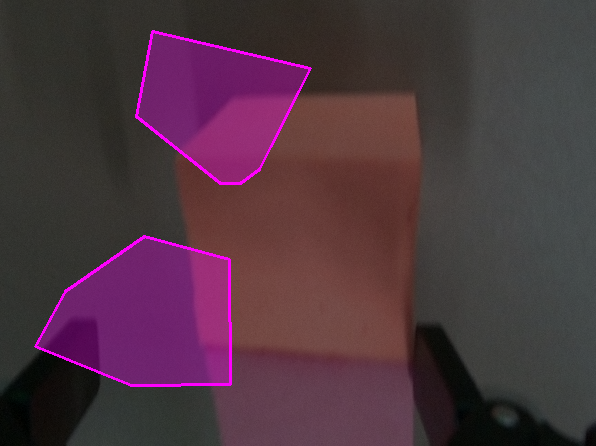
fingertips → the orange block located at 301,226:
2 inches
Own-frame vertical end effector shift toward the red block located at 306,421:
down
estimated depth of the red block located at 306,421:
6 inches
